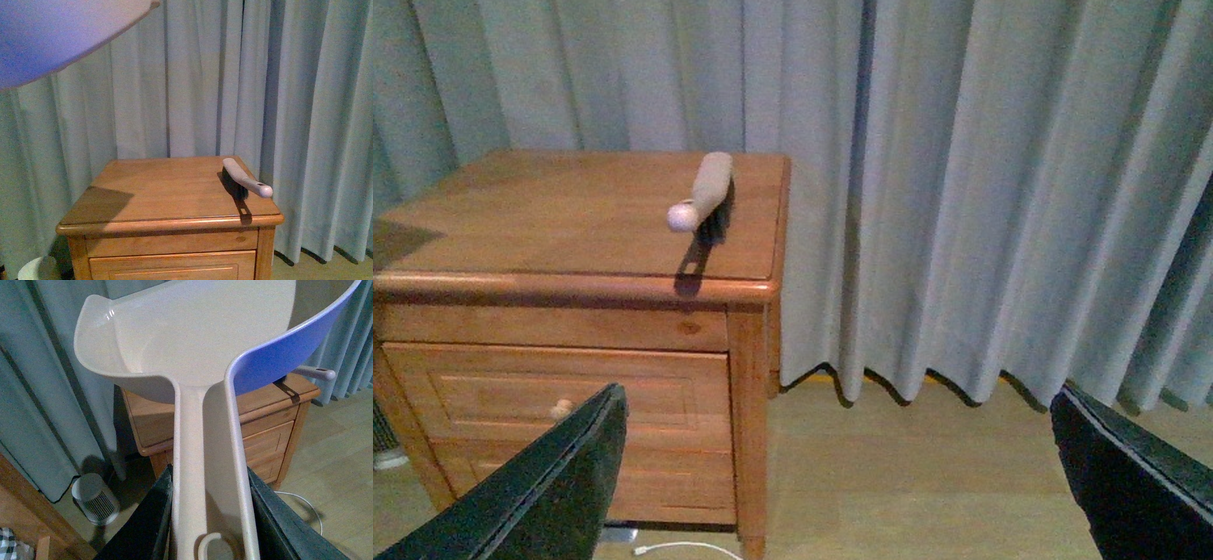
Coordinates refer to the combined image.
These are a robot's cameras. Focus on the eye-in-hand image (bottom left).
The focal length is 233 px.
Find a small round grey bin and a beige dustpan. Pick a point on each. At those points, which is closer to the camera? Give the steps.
Small round grey bin: at (93, 493), depth ≈ 81.9 cm
Beige dustpan: at (192, 344), depth ≈ 21.8 cm
Comparison: 21.8 < 81.9
Closer: beige dustpan
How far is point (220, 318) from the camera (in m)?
0.218
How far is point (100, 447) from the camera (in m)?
0.953
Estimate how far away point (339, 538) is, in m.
0.767
